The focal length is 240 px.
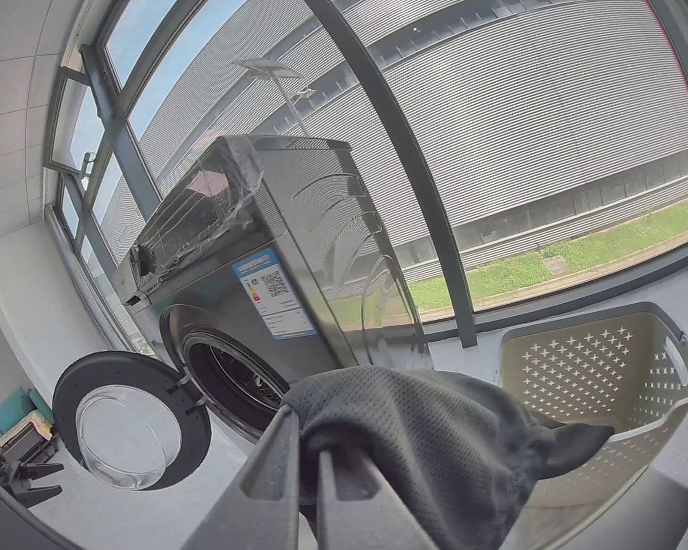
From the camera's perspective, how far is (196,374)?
0.492m

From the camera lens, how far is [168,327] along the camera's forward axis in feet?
1.439

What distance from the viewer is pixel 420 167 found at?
723mm

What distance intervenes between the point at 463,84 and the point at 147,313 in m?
1.146

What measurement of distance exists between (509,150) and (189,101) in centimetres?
148.7

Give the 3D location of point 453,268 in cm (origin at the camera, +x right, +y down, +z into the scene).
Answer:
(37.8, -2.2, 82.4)

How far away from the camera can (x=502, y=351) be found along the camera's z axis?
44.8 centimetres

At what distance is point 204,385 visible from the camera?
20.04 inches

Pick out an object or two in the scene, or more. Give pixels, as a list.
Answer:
- garment [444,452]
- basket [602,367]

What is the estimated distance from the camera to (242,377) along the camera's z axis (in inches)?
24.02

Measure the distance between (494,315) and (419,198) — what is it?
1.925ft

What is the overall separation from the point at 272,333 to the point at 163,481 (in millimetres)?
659

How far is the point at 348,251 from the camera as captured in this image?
36.5cm

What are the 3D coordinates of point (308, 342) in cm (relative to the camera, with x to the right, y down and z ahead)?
(-4.0, 7.8, 27.6)

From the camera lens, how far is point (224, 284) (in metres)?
0.283

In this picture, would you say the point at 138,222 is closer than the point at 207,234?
No

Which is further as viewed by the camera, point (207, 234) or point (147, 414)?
point (147, 414)

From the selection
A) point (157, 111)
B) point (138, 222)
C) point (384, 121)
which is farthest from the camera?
point (138, 222)
